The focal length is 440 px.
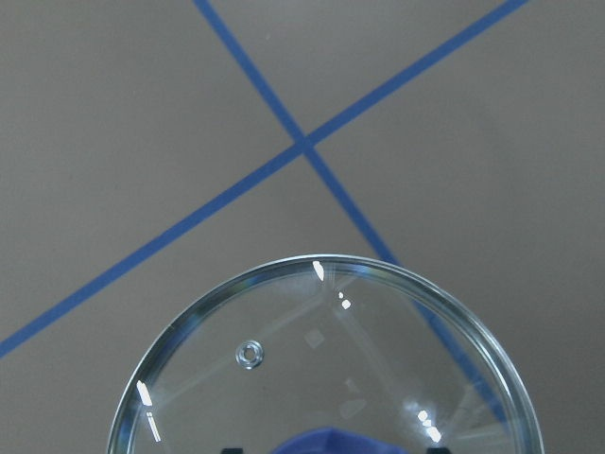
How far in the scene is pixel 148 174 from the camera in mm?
352

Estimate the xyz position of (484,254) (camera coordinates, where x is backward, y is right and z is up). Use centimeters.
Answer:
(-34.4, 14.3, -2.0)

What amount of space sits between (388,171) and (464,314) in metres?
0.170

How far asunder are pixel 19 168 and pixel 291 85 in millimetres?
230

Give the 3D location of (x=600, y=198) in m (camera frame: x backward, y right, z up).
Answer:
(-0.347, 0.237, 0.024)

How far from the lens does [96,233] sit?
0.349 m

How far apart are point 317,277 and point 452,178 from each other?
0.163 metres

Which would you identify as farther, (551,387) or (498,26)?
(498,26)

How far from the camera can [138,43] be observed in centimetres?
36.0

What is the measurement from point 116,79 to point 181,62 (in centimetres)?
5.4

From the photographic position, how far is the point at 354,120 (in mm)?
353

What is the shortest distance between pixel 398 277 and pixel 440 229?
0.479 ft

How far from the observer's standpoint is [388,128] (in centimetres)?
35.2

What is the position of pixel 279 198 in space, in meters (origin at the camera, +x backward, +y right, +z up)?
(-0.349, -0.018, 0.024)

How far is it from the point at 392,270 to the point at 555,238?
20.1 centimetres

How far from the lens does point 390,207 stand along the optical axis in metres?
0.348

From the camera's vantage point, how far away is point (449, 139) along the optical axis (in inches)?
13.84

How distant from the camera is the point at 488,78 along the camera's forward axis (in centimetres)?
35.5

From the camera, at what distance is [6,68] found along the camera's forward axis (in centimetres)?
35.9
